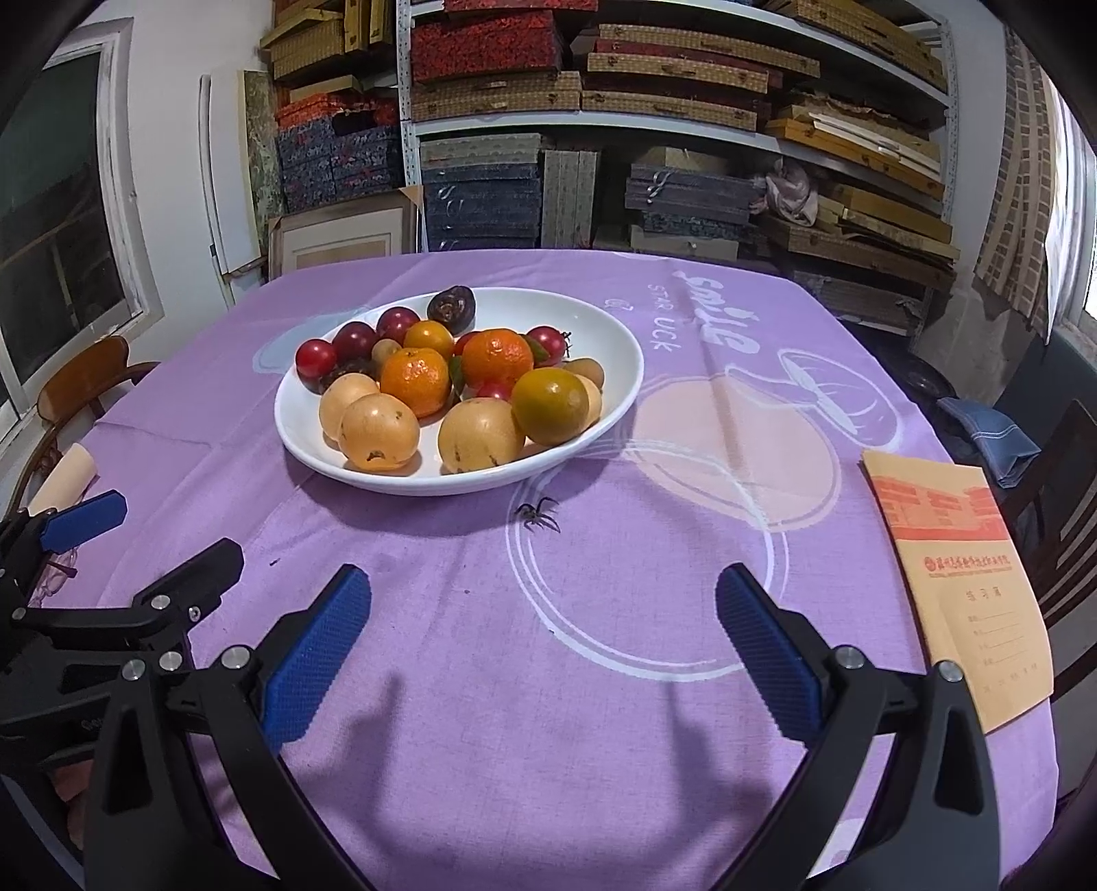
A grasp on the green-orange citrus requires a jaw opening of about 3.6 cm.
Straight-line distance, the white oval dish at (604, 330) to the green-orange citrus at (550, 406): 14.7 cm.
The green-orange citrus lies at roughly 19.3 cm from the camera.
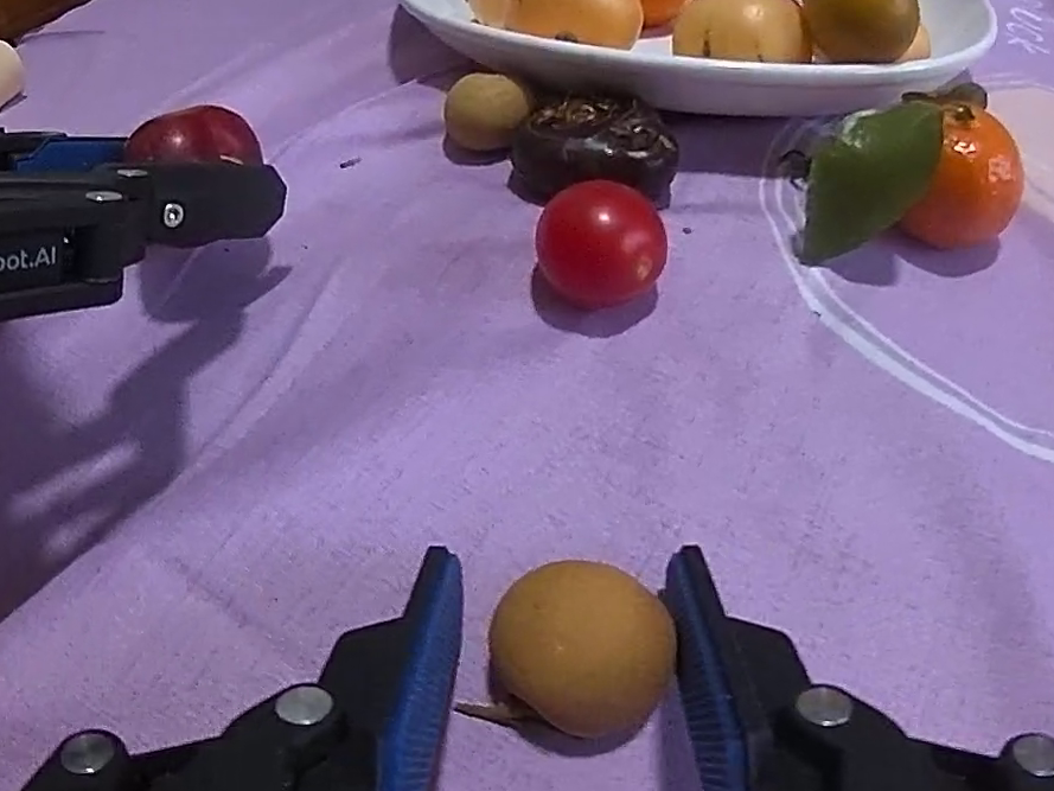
A grasp on the small tan round fruit requires a jaw opening of about 3.0 cm.
Straight-line distance, the plum at (190, 138) to the small tan round fruit at (581, 662): 15.1 cm.
The small tan round fruit lies at roughly 10.1 cm from the camera.
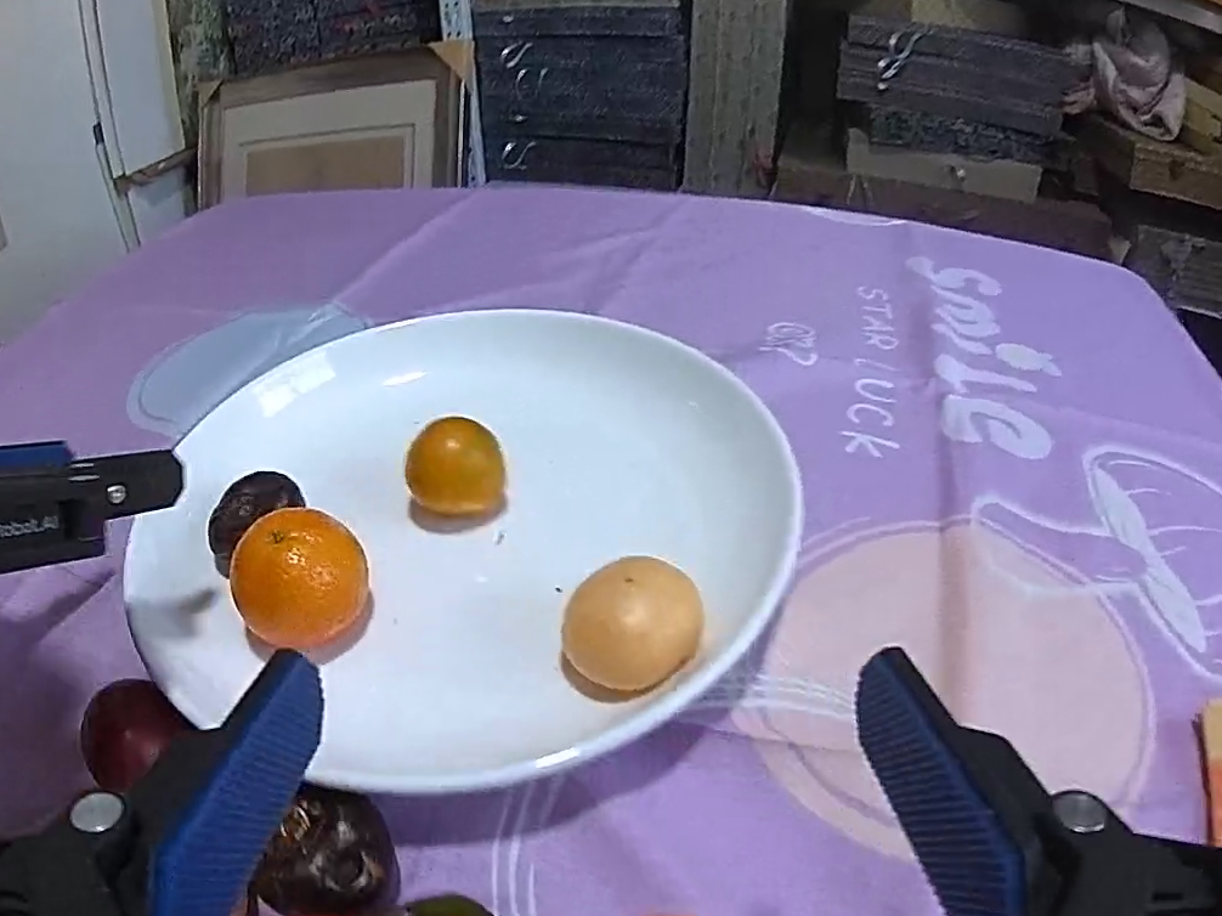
A grasp on the small orange fruit requires a jaw opening of about 4.1 cm.
Straight-line distance, the white plate at (697, 440) to the small orange fruit at (454, 467): 10.0 cm.
The white plate lies at roughly 30.9 cm from the camera.
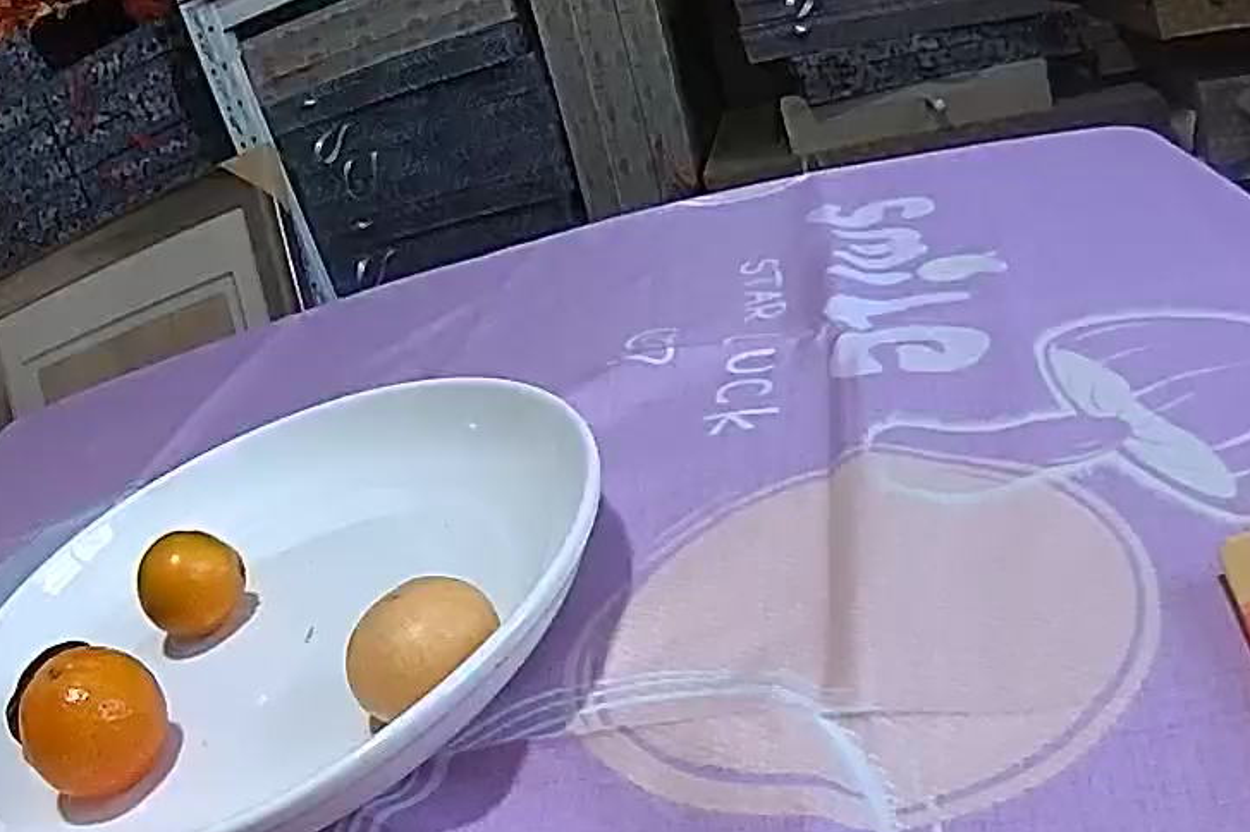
Straight-line distance, the pale round fruit at (422, 647) to the purple tablecloth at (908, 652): 12.5 cm.
The purple tablecloth lies at roughly 26.3 cm from the camera.
